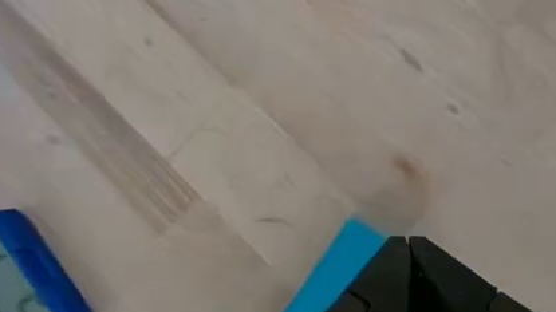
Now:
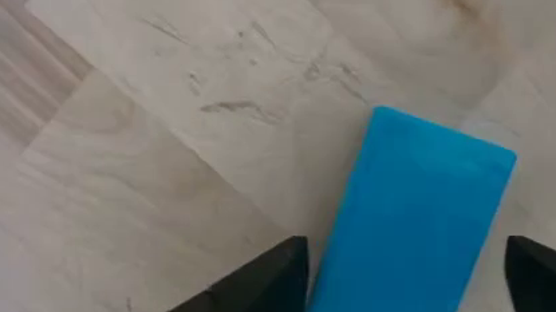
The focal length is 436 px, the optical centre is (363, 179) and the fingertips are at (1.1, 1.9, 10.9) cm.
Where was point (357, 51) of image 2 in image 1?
[342, 191]
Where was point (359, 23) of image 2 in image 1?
[344, 176]
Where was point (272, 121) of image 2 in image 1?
[292, 229]
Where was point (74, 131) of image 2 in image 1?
[185, 229]
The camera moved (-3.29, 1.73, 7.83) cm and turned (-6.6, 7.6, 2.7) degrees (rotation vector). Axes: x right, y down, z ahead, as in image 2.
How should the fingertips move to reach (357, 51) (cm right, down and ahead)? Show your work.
Match in image 1: (342, 191)
Lens distortion: small
With the camera's turn undone = (342, 191) rotated by (6.6, -7.6, -2.7) degrees = (283, 143)
Parallax in y = 143 − 51 = 92 px
Pixels from centre = 143 − 179 = -36 px
Depth = (focal length × move down − pixels from centre × move ahead) / parallax = (436 × 1.73 − (-36) × 7.83) / 92 = (754.28 − (-281.88)) / 92 = 1036.16 / 92 = 11.3 cm
Right of the camera = (x − centre x) × depth / focal length = (357 − 363) × 11.3 / 436 = -0.2 cm
Down from the camera = (y − centre y) × depth / focal length = (51 − 179) × 11.3 / 436 = -3.3 cm
Offset = (right, down, depth) − fingertips = (-0.2, -3.3, 11.3) − (1.1, 1.9, 10.9) = (-1.3, -5.2, 0.4) cm
Is that point where the fingertips would close? no
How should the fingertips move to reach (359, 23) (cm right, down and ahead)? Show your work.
Match in image 1: (344, 176)
Lens distortion: small
With the camera's turn undone = (344, 176) rotated by (6.6, -7.6, -2.7) degrees = (284, 127)
Parallax in y = 127 − 23 = 104 px
Pixels from centre = 127 − 179 = -52 px
Depth = (focal length × move down − pixels from centre × move ahead) / parallax = (436 × 1.73 − (-52) × 7.83) / 104 = (754.28 − (-407.16)) / 104 = 1161.44 / 104 = 11.2 cm
Right of the camera = (x − centre x) × depth / focal length = (359 − 363) × 11.2 / 436 = -0.1 cm
Down from the camera = (y − centre y) × depth / focal length = (23 − 179) × 11.2 / 436 = -4.0 cm
Offset = (right, down, depth) − fingertips = (-0.1, -4.0, 11.2) − (1.1, 1.9, 10.9) = (-1.2, -5.9, 0.3) cm
Is that point where the fingertips would close? no
